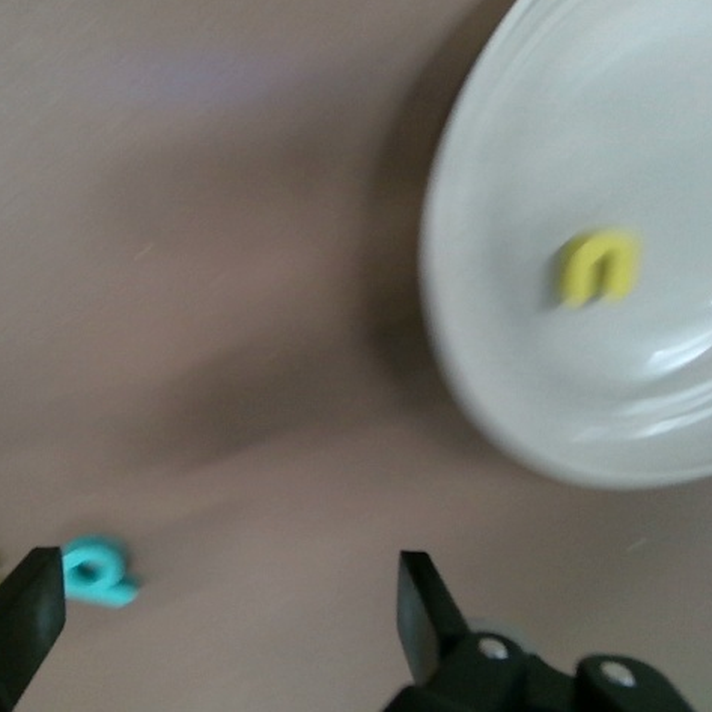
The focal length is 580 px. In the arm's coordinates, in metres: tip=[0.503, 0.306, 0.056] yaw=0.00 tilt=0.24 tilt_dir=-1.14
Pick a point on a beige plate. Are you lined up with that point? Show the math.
Beige plate: pixel (676, 139)
Going straight down, the gripper lands at: (227, 454)
Offset right in the image ~ 0.154 m
Offset up in the image ~ 0.114 m
Image right, in the arm's axes = (cos(yaw), sin(yaw)) = (cos(0.00), sin(0.00)) = (1.000, 0.000)
Image up, in the arm's axes = (-sin(yaw), cos(yaw)) = (0.000, 1.000)
Move = offset right * image right + offset up * image up = 0.154 * (1.000, 0.000) + 0.114 * (0.000, 1.000) = (0.154, 0.114) m
Target = tip + move = (0.503, 0.306) + (0.154, 0.114) = (0.657, 0.420) m
Distance to move = sqrt(0.154**2 + 0.114**2) = 0.192 m
Lined up (within 0.02 m)? 0.192 >= 0.02, so no
